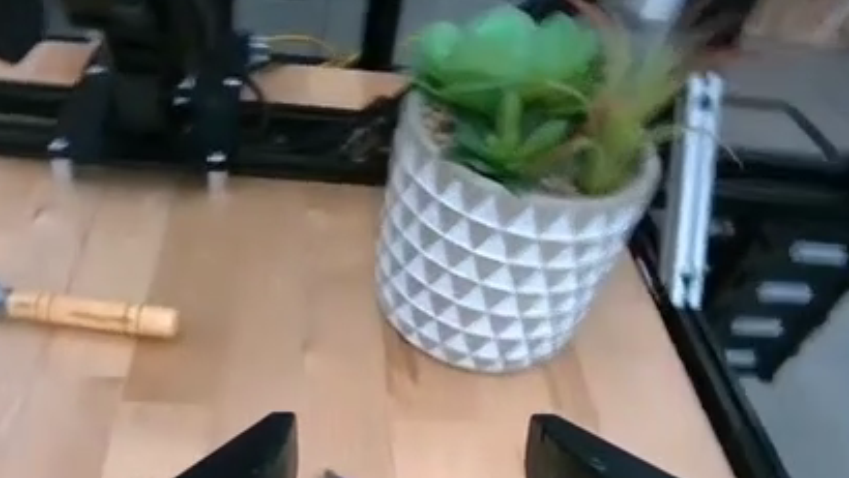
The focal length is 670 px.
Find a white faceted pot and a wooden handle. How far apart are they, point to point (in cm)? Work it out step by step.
White faceted pot: at (495, 257), depth ≈ 31.8 cm
Wooden handle: at (131, 319), depth ≈ 36.6 cm
Difference across the image ≈ 19.1 cm
Depth difference = 36.6 − 31.8 = 4.8 cm
Distance = √(difference across the image² + depth difference²) = √(19.1² + 4.8²) = 19.7 cm
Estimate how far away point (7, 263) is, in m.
0.401
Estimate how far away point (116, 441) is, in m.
0.329
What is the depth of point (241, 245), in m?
0.437
